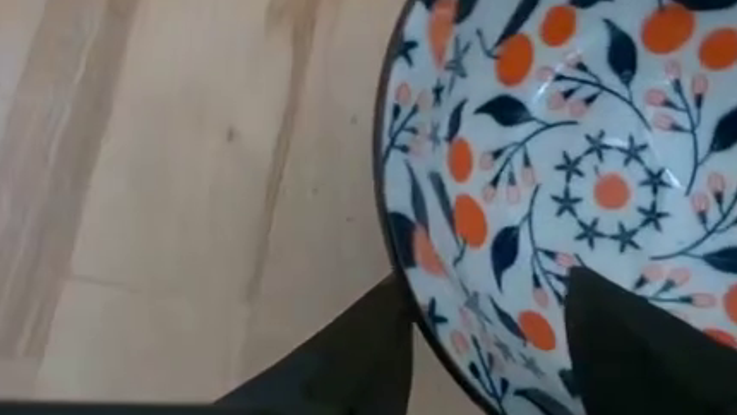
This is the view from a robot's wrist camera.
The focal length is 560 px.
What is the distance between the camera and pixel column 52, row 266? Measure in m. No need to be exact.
0.14 m
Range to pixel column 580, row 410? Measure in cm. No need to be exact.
10 cm
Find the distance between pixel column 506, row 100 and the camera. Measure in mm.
126 mm
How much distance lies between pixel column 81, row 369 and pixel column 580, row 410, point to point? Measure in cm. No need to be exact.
11 cm
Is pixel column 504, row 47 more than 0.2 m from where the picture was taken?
no
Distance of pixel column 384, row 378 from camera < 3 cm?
no
